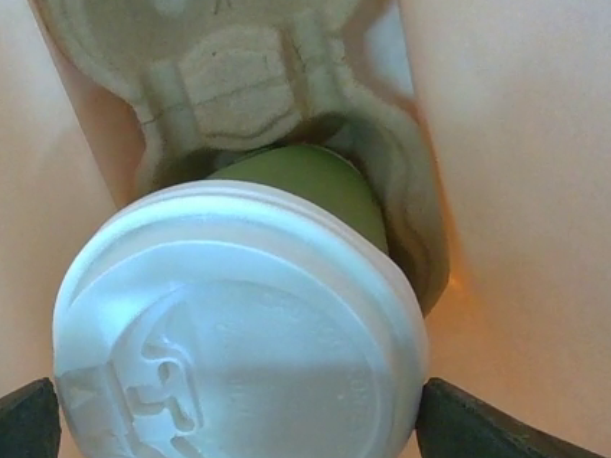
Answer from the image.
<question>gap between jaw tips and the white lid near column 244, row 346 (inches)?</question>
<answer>Approx. 0.8 in.</answer>
